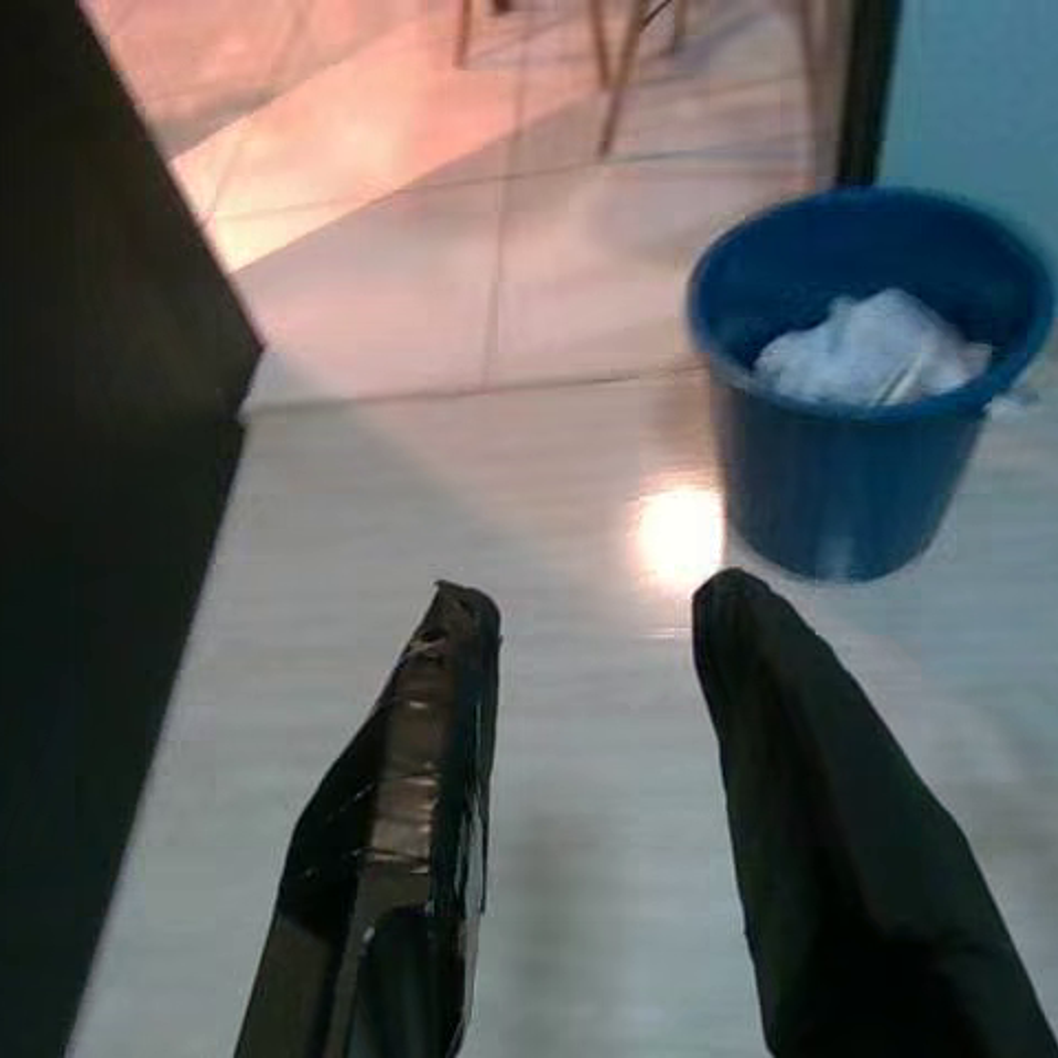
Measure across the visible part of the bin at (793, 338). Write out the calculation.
Real size ≈ 26.8 cm
Opposite edges: (691, 281), (975, 441)
Apparent size = √((975 − 691)² + (441 − 281)²) = 326 px
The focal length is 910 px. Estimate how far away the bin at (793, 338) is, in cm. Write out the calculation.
Distance = focal length × real size ÷ apparent size = 910 × 26.8 ÷ 326 = 74.8 cm
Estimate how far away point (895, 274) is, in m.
0.870
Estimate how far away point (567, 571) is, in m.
0.945
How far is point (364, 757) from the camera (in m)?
0.072
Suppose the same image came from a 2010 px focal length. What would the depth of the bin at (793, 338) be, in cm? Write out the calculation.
Distance = focal length × real size ÷ apparent size = 2010 × 26.8 ÷ 326 = 165.2 cm
